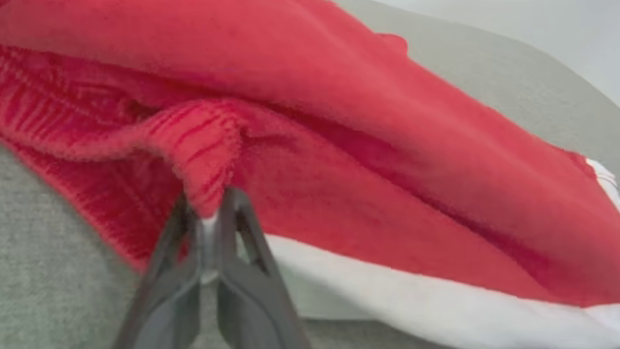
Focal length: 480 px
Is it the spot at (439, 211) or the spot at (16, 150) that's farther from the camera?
The spot at (439, 211).
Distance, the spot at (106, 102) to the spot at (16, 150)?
25 mm.
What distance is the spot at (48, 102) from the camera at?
108 mm.
